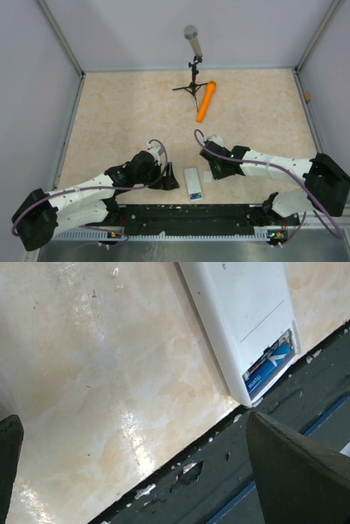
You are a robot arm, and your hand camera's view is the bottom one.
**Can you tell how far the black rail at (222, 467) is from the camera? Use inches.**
Close to 9.9 in.

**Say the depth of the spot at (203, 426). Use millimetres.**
That's 228 mm.

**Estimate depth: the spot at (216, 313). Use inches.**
Approximately 7.1 in.

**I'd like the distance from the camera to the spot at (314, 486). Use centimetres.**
The spot at (314, 486) sits about 10.0 cm away.

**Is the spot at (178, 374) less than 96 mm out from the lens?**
no

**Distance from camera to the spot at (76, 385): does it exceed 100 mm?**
yes

